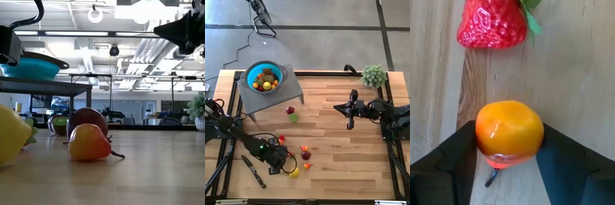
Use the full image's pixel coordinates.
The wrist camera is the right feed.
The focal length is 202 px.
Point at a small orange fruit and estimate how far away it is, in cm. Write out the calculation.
Pixel: (508, 133)
Edge pixels: (477, 147), (543, 133)
Span in pixels = √((543 − 477)² + (147 − 133)²) = 67 px
True span ≈ 2.9 cm
Distance from the camera = focal length × true span / span in pixels = 202 × 2.9 / 67 = 8.7 cm
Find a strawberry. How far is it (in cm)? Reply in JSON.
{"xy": [493, 19], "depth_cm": 7.4}
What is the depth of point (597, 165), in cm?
6.1
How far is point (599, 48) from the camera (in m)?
0.103
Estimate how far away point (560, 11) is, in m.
0.102
